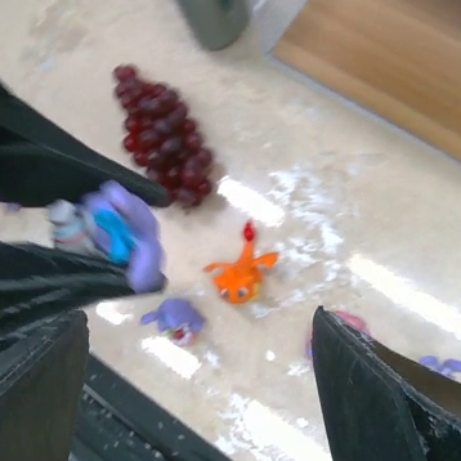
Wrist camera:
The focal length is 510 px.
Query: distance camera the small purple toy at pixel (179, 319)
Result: 488 mm
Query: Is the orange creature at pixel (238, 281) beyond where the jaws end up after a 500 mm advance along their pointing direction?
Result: no
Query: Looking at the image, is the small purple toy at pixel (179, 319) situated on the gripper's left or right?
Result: left
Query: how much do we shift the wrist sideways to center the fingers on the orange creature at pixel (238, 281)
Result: right: 35 mm
